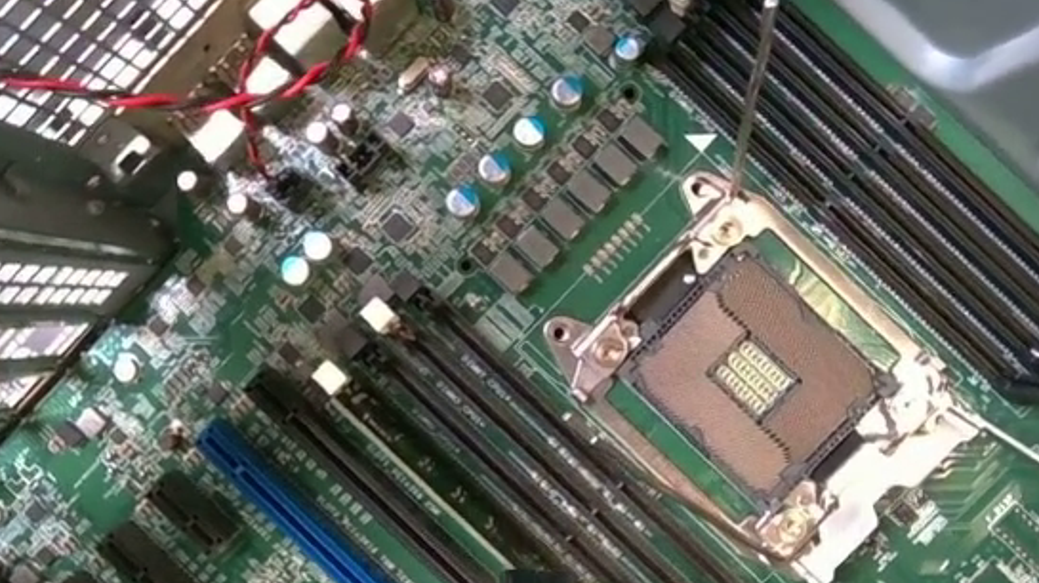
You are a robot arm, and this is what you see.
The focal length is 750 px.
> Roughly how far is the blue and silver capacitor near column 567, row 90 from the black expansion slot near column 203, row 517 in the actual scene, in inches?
approx. 6.0 in
